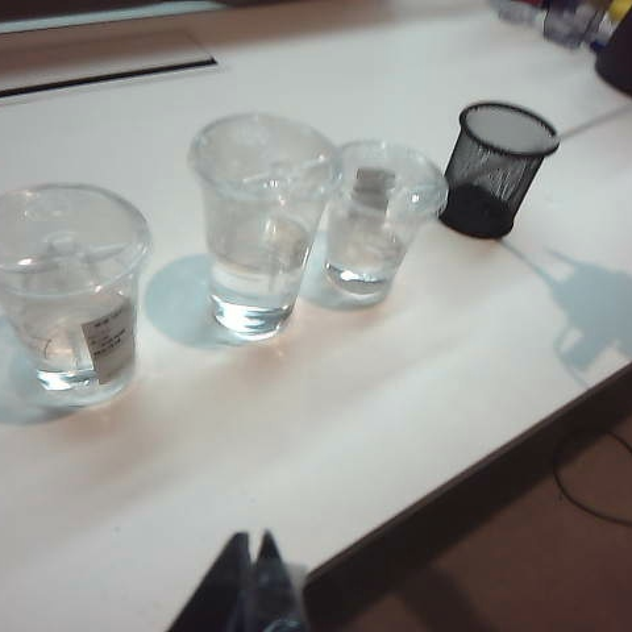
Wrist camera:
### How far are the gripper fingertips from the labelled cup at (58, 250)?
27.0 centimeters

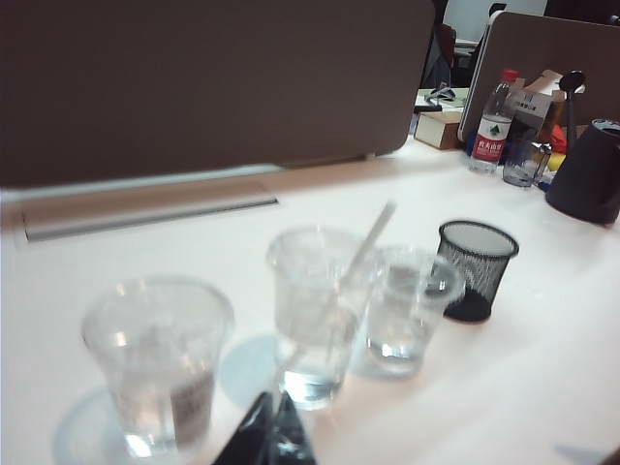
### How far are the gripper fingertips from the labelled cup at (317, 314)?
24.0 centimeters

